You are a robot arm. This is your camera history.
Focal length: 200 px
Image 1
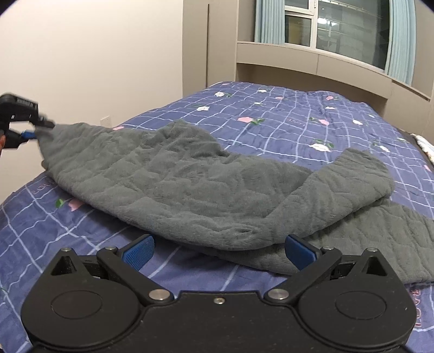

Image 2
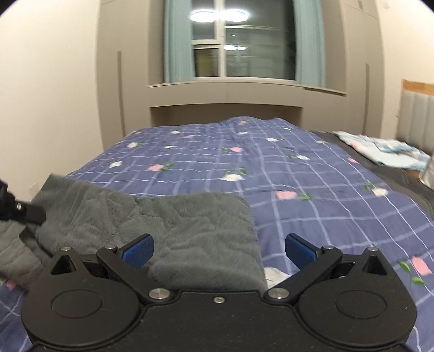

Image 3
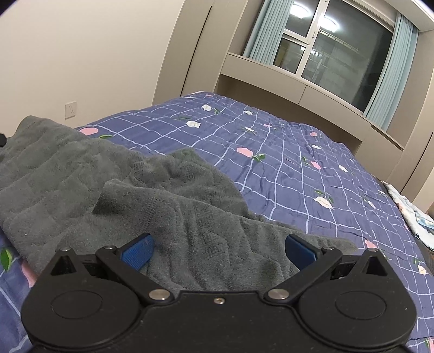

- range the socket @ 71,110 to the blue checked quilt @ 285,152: 115.5 cm
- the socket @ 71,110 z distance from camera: 88.4 cm
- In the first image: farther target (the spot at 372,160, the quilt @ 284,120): the quilt @ 284,120
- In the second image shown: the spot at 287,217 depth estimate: 29.9 cm
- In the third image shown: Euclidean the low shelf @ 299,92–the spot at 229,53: 64.8 cm
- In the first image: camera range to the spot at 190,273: 18.6 cm
